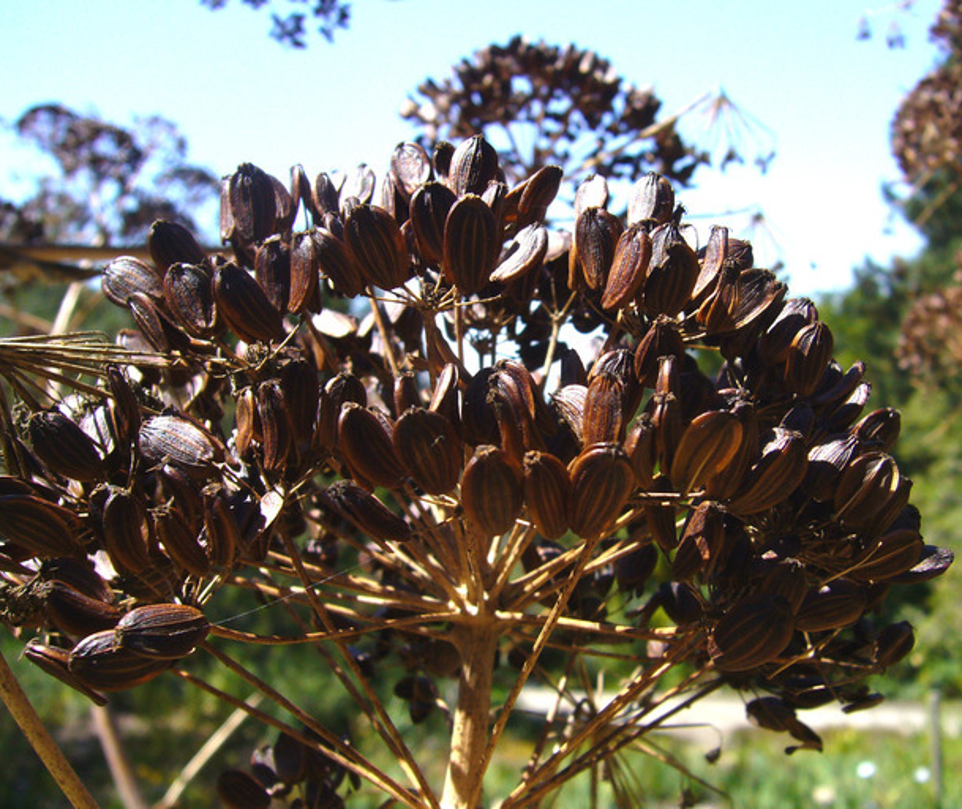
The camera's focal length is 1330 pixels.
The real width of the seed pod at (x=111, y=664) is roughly 0.8 centimetres.
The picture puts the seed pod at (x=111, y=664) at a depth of 17.8 centimetres.
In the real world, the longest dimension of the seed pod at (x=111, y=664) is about 1.3 centimetres.
